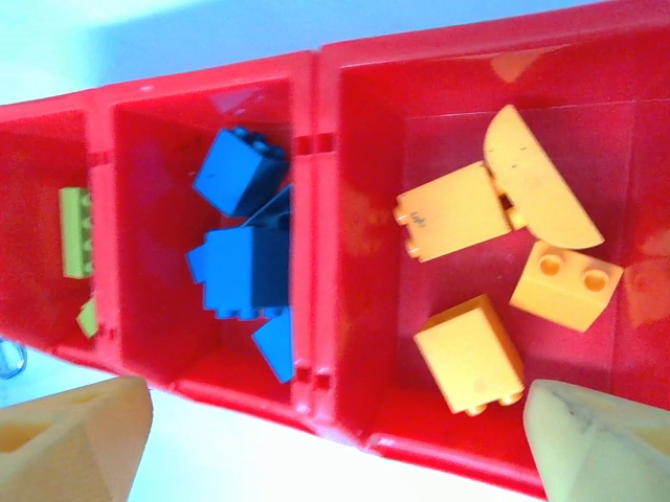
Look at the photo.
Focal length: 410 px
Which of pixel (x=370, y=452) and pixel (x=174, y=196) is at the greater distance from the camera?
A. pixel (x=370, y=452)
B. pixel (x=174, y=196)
B. pixel (x=174, y=196)
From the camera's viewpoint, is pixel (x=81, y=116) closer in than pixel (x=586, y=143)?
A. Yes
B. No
B. No
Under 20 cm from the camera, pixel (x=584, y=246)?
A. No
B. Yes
B. Yes
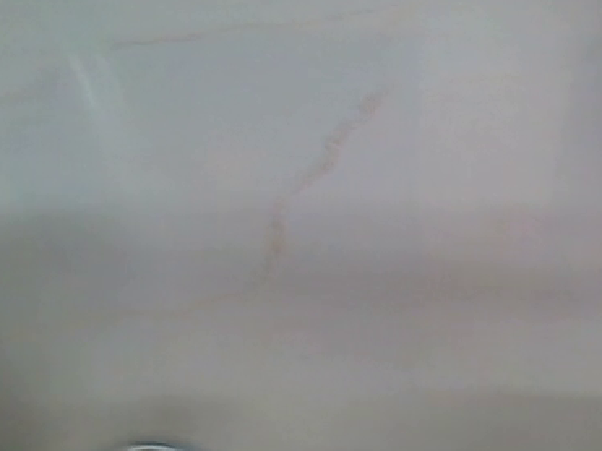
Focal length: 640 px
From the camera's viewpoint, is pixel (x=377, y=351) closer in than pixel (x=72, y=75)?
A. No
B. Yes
B. Yes
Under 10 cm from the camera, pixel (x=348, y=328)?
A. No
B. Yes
A. No
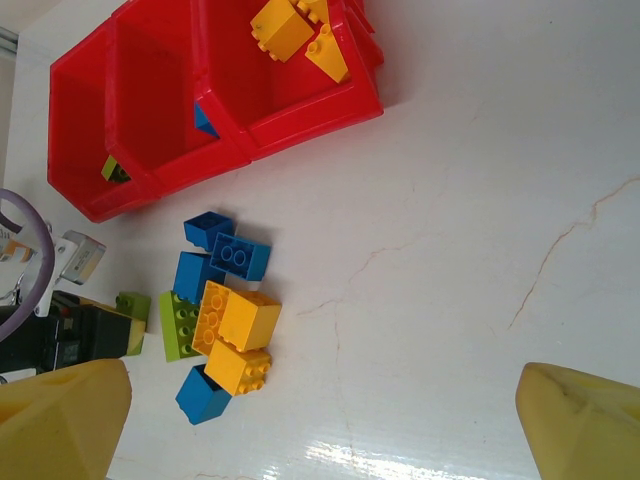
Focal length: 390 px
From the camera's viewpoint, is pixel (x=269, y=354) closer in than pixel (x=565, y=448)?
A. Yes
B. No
B. No
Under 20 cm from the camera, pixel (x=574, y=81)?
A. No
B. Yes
A. No
